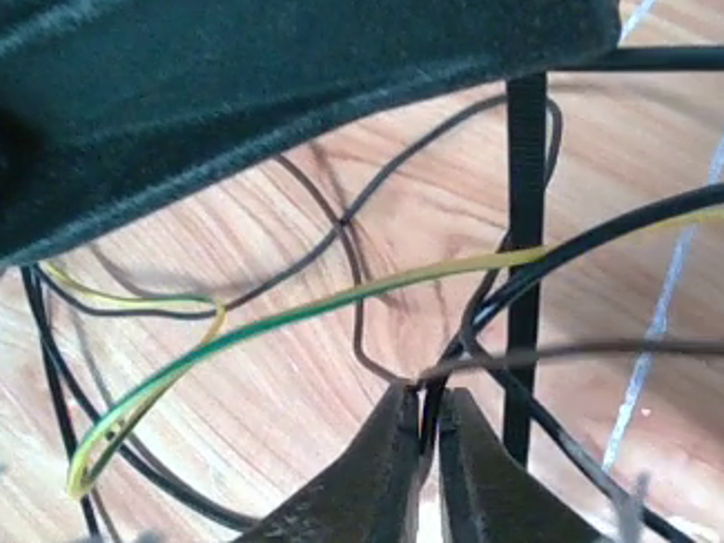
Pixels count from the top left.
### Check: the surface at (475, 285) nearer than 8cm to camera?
no

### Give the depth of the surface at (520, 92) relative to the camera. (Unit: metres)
0.098m

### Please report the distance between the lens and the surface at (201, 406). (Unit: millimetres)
226mm

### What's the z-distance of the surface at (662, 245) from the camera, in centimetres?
15.4cm

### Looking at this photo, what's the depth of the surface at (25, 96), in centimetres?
9.8cm

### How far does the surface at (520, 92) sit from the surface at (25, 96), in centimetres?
5.5cm

